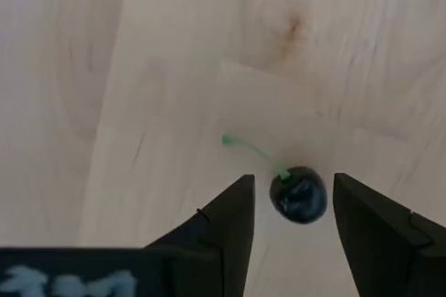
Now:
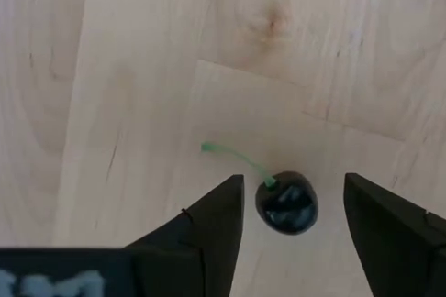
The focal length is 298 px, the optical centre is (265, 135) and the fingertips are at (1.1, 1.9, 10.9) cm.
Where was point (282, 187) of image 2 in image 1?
[295, 180]
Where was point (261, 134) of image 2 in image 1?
[277, 130]
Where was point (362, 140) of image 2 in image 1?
[370, 140]
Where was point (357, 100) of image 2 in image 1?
[368, 103]
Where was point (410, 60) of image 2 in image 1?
[419, 69]
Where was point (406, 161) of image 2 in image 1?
[410, 162]
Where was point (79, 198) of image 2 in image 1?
[106, 184]
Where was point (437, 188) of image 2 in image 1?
[436, 187]
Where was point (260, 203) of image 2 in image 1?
[274, 195]
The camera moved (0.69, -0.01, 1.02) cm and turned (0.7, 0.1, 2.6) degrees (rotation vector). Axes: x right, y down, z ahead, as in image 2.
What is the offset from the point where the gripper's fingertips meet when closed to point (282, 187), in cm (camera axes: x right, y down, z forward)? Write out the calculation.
Same point in image 1: (295, 180)
Lens distortion: small
Without the rotation = (295, 180) rotated by (-0.7, -0.1, -2.6) degrees = (297, 182)
Disparity in x = 297 − 282 = 15 px
Pixels from centre = 297 − 265 = 32 px
Depth = (focal length × move right − pixels from centre × move ahead) / disparity = (298 × 0.69 − 32 × 1.02) / 15 = (205.62 − 32.64) / 15 = 172.98 / 15 = 11.5 cm
Right of the camera = (x − centre x) × depth / focal length = (282 − 265) × 11.5 / 298 = 0.7 cm
Down from the camera = (y − centre y) × depth / focal length = (187 − 135) × 11.5 / 298 = 2.0 cm
From the fingertips = (right, down, depth) − fingertips = (0.7, 2.0, 11.5) − (1.1, 1.9, 10.9) = (-0.4, 0.1, 0.6) cm
Would closing now pinch that exact spot? yes
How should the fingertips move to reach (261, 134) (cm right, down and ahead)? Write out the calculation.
Same point in image 1: (277, 130)
Lens distortion: small
Without the rotation = (277, 130) rotated by (-0.7, -0.1, -2.6) degrees = (276, 133)
Disparity in x = 276 − 261 = 15 px
Pixels from centre = 276 − 265 = 11 px
Depth = (focal length × move right − pixels from centre × move ahead) / disparity = (298 × 0.69 − 11 × 1.02) / 15 = (205.62 − 11.22) / 15 = 194.4 / 15 = 13.0 cm
Right of the camera = (x − centre x) × depth / focal length = (261 − 265) × 13.0 / 298 = -0.2 cm
Down from the camera = (y − centre y) × depth / focal length = (134 − 135) × 13.0 / 298 = 0.0 cm
From the fingertips = (right, down, depth) − fingertips = (-0.2, 0.0, 13.0) − (1.1, 1.9, 10.9) = (-1.3, -1.9, 2.1) cm
Would closing now pinch that exact spot? no
